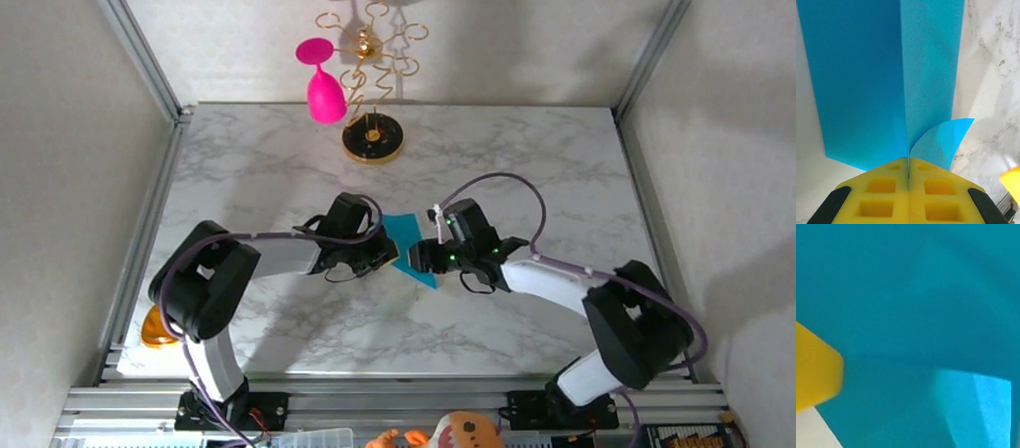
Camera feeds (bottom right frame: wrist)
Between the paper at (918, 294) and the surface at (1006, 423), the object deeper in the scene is the paper at (918, 294).
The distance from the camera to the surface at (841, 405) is 6.4 inches.
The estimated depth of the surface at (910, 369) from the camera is 6.3 inches.
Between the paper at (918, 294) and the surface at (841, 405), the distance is 2.3 inches.
